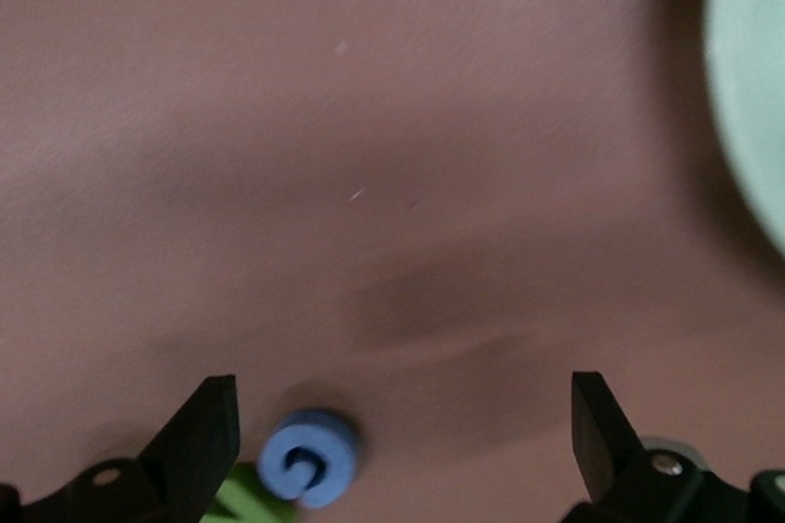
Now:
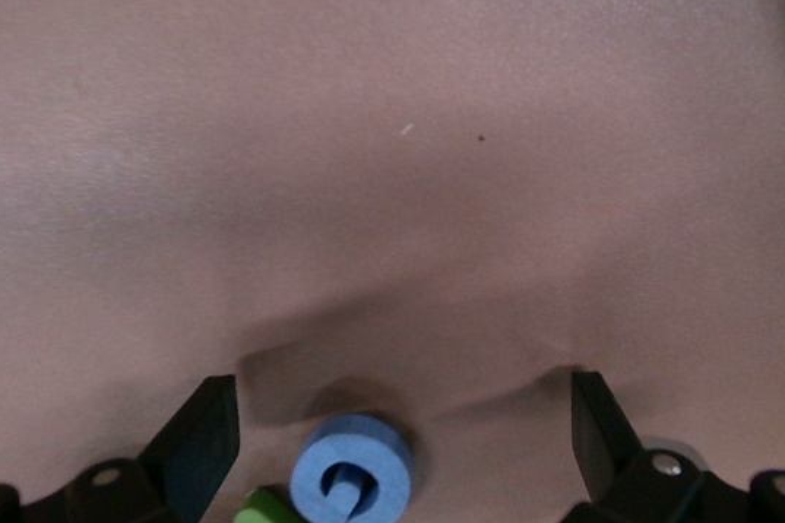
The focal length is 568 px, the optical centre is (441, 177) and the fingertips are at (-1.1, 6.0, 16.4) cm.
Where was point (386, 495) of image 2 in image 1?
[336, 473]
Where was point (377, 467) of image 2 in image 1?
[329, 451]
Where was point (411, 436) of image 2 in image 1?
[357, 427]
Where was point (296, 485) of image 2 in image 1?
[263, 463]
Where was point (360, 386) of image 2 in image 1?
[318, 387]
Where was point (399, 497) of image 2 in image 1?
[346, 474]
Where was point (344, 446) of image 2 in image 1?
[303, 434]
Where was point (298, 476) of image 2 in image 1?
[266, 456]
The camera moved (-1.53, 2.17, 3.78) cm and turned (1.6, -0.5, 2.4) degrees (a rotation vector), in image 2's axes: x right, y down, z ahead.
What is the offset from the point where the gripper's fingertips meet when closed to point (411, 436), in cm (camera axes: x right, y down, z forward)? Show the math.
Same point in image 1: (357, 427)
Lens distortion: small
With the camera's turn undone = (357, 427) rotated by (-1.6, 0.5, -2.4) degrees = (372, 449)
Parallax in x = 372 - 411 = -39 px
Pixels from centre = 372 - 441 = -69 px
Depth = (focal length * move right - pixels from centre * move ahead) / parallax = (568 * (-1.53) - (-69) * 3.78) / (-39) = (-869.04 - (-260.82)) / (-39) = -608.22 / (-39) = 15.6 cm
Right of the camera = (x - centre x) * depth / focal length = (411 - 441) * 15.6 / 568 = -0.8 cm
Down from the camera = (y - centre y) * depth / focal length = (436 - 177) * 15.6 / 568 = 7.1 cm
From the fingertips = (right, down, depth) - fingertips = (-0.8, 7.1, 15.6) - (-1.1, 6.0, 16.4) = (0.3, 1.1, -0.8) cm
Between the fingers? maybe
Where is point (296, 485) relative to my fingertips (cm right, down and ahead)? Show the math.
Same point in image 1: (263, 463)
Lens distortion: small
With the camera's turn undone = (263, 463) rotated by (-1.6, 0.5, -2.4) degrees = (278, 490)
Parallax in x = 278 - 296 = -18 px
Pixels from centre = 278 - 441 = -163 px
Depth = (focal length * move right - pixels from centre * move ahead) / parallax = (568 * (-1.53) - (-163) * 3.78) / (-18) = (-869.04 - (-616.14)) / (-18) = -252.9 / (-18) = 14.1 cm
Right of the camera = (x - centre x) * depth / focal length = (296 - 441) * 14.1 / 568 = -3.6 cm
Down from the camera = (y - centre y) * depth / focal length = (485 - 177) * 14.1 / 568 = 7.6 cm
From the fingertips = (right, down, depth) - fingertips = (-3.6, 7.6, 14.1) - (-1.1, 6.0, 16.4) = (-2.5, 1.6, -2.3) cm
Between the fingers? maybe
